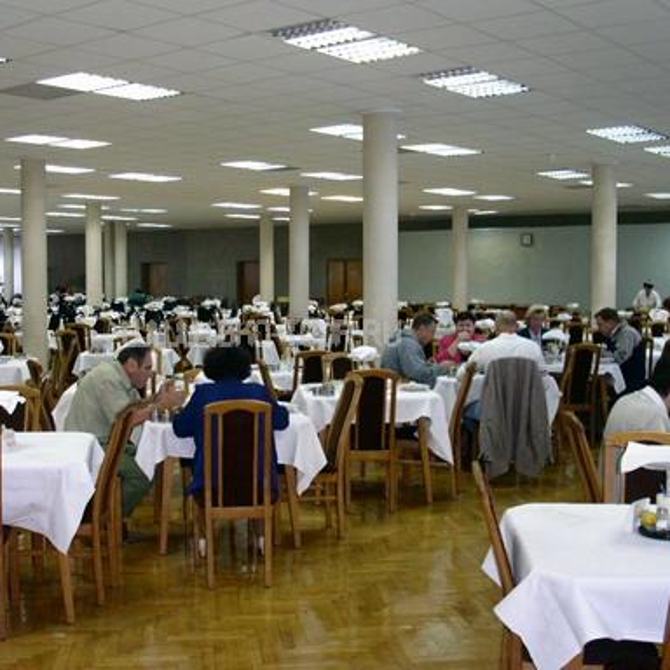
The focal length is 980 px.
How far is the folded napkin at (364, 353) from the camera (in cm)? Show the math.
Edges: (349, 354), (378, 354)
Physical span ≈ 23.5 cm
Span in the image = 378 − 349 = 29 px
Depth = focal length × physical span ÷ span in the image = 980 × 23.5 ÷ 29 = 794.1 cm
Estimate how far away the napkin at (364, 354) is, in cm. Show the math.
Edges: (349, 354), (378, 354)
Physical span ≈ 23.5 cm
Span in the image = 378 − 349 = 29 px
Depth = focal length × physical span ÷ span in the image = 980 × 23.5 ÷ 29 = 794.1 cm
